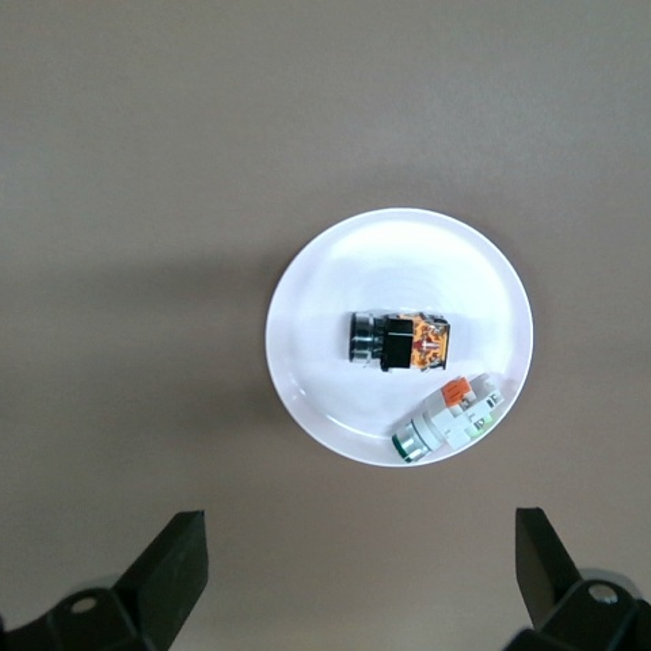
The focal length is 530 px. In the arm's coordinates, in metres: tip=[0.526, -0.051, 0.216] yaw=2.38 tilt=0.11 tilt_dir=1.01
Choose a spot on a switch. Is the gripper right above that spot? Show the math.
Switch: at (399, 341)
Spot straight below the gripper: (369, 353)
Gap right in the picture ≈ 0.020 m
Gap up in the picture ≈ 0.009 m
Picture right, in the arm's axes = (cos(yaw), sin(yaw)) = (cos(2.38), sin(2.38)) = (-0.724, 0.690)
Picture up, in the arm's axes = (-sin(yaw), cos(yaw)) = (-0.690, -0.724)
Move = gap right × picture right + gap up × picture up = 0.020 × (-0.724, 0.690) + 0.009 × (-0.690, -0.724) = (-0.021, 0.007) m
Target = tip + move = (0.526, -0.051) + (-0.021, 0.007) = (0.505, -0.044) m
Distance to move = √((-0.021)² + 0.007²) = 0.022 m
Lined up (within 0.02 m)? 0.022 ≥ 0.02, so no
